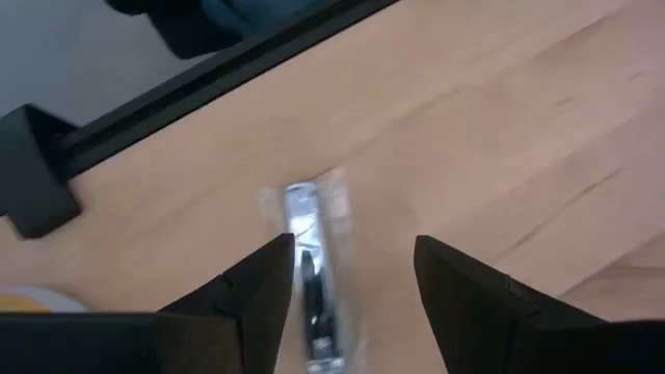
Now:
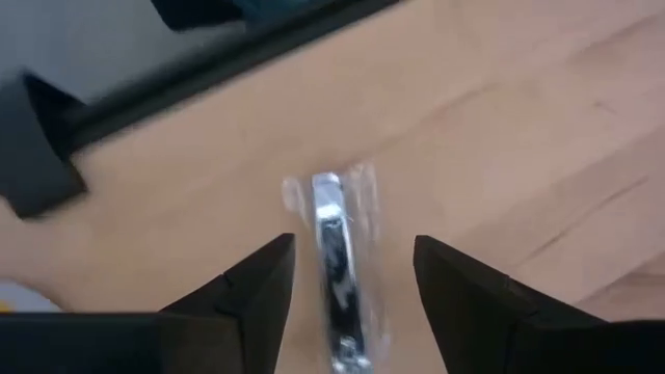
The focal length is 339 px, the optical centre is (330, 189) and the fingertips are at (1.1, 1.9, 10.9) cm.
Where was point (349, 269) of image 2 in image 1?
[324, 271]
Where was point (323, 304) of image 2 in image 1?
[301, 307]
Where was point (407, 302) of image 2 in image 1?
[383, 302]
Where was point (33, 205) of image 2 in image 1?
[35, 226]
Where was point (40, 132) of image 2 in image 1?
[39, 160]
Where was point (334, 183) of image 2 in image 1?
[307, 190]
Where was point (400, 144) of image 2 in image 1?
[370, 150]
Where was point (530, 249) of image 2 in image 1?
[506, 245]
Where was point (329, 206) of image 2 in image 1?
[303, 212]
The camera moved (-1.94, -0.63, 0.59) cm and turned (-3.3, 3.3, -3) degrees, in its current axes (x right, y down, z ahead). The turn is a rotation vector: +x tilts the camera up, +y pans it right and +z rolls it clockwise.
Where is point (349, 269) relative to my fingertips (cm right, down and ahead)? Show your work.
Match in image 1: (324, 271)
Lens distortion: small
Without the rotation = (324, 271) rotated by (3.3, -3.3, 3) degrees = (301, 250)
Parallax in x = 301 - 349 = -48 px
Pixels from centre = 301 - 330 = -29 px
Depth = (focal length * move right - pixels from centre * move ahead) / parallax = (339 * (-1.94) - (-29) * 0.59) / (-48) = (-657.66 - (-17.11)) / (-48) = -640.55 / (-48) = 13.3 cm
Right of the camera = (x - centre x) * depth / focal length = (349 - 330) * 13.3 / 339 = 0.7 cm
Down from the camera = (y - centre y) * depth / focal length = (269 - 189) * 13.3 / 339 = 3.1 cm
Offset = (right, down, depth) - fingertips = (0.7, 3.1, 13.3) - (1.1, 1.9, 10.9) = (-0.4, 1.2, 2.4) cm
Between the fingers? no
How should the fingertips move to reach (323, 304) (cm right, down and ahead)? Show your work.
Match in image 1: (301, 307)
Lens distortion: small
Without the rotation = (301, 307) rotated by (3.3, -3.3, 3) degrees = (276, 284)
Parallax in x = 276 - 323 = -47 px
Pixels from centre = 276 - 330 = -54 px
Depth = (focal length * move right - pixels from centre * move ahead) / parallax = (339 * (-1.94) - (-54) * 0.59) / (-47) = (-657.66 - (-31.86)) / (-47) = -625.8 / (-47) = 13.3 cm
Right of the camera = (x - centre x) * depth / focal length = (323 - 330) * 13.3 / 339 = -0.3 cm
Down from the camera = (y - centre y) * depth / focal length = (304 - 189) * 13.3 / 339 = 4.5 cm
Offset = (right, down, depth) - fingertips = (-0.3, 4.5, 13.3) - (1.1, 1.9, 10.9) = (-1.4, 2.6, 2.4) cm
Between the fingers? no
